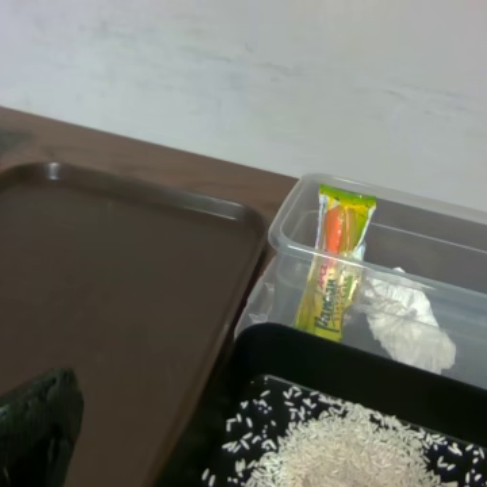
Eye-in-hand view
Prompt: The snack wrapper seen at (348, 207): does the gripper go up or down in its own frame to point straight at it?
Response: down

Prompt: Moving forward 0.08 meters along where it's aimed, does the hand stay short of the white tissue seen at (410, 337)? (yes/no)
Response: Yes

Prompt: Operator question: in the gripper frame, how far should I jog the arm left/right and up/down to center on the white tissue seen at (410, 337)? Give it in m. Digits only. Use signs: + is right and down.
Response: (0.090, 0.130)

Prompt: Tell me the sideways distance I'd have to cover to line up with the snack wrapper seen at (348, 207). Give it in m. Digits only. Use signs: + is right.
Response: 0.046

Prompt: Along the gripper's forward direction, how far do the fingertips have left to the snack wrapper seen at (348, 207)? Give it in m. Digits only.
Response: 0.258

